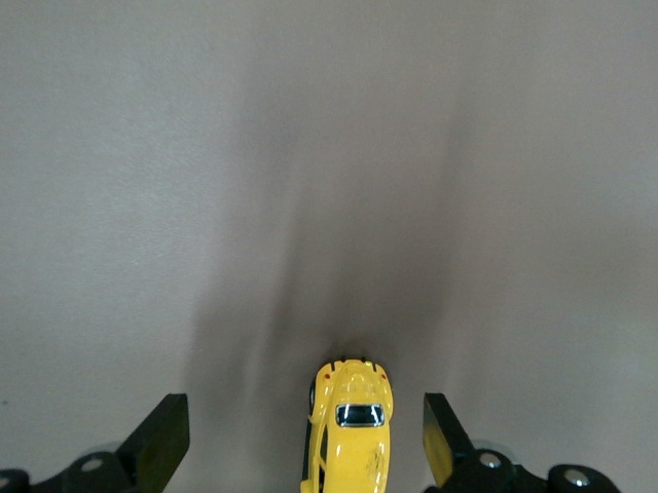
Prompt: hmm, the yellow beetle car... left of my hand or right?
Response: Right.

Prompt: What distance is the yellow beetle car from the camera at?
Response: 20.1cm.

